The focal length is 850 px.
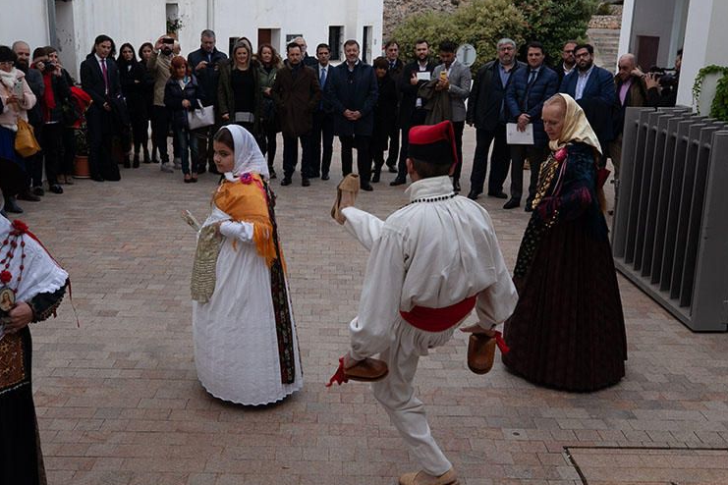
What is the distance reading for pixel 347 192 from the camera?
382 centimetres

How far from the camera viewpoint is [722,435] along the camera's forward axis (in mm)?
4942

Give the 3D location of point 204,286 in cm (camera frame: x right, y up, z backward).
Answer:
(-91, -25, -484)

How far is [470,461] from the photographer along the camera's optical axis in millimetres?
4559

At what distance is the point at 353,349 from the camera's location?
147 inches

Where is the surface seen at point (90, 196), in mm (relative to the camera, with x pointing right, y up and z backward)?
(-3403, 569, -10507)

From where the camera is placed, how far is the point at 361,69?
1122 centimetres

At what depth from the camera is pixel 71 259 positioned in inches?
310

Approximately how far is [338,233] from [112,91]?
4.22 metres

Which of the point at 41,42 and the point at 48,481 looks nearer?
the point at 48,481

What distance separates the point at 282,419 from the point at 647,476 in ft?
6.68

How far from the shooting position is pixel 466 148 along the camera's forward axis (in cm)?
1538

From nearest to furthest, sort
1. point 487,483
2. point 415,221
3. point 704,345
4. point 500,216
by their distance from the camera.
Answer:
point 415,221 < point 487,483 < point 704,345 < point 500,216

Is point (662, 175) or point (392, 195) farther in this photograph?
point (392, 195)

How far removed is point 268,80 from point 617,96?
4579 mm

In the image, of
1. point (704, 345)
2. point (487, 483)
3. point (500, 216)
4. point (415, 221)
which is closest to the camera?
point (415, 221)

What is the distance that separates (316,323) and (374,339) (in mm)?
2928

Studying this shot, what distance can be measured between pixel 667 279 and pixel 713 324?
2.35ft

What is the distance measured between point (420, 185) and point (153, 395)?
2.44 m

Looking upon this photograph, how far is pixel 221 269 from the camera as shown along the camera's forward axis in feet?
15.9

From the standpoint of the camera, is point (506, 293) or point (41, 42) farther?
point (41, 42)

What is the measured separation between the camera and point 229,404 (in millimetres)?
5100

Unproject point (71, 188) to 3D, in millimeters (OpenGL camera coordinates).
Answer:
(-3818, 711, -10994)
